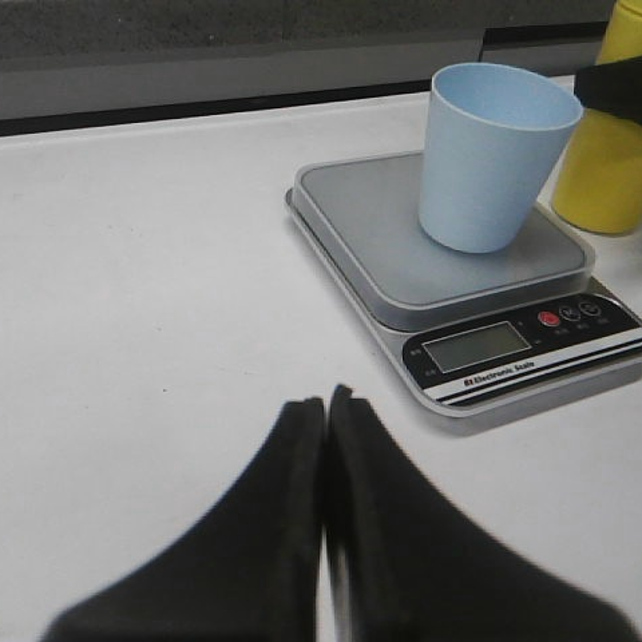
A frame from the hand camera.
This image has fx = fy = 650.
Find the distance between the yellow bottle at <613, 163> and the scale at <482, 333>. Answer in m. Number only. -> 0.176
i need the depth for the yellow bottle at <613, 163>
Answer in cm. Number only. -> 43.6
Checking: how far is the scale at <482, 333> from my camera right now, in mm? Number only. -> 346
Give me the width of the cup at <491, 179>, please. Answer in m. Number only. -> 0.068
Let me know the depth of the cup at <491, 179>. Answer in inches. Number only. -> 12.9
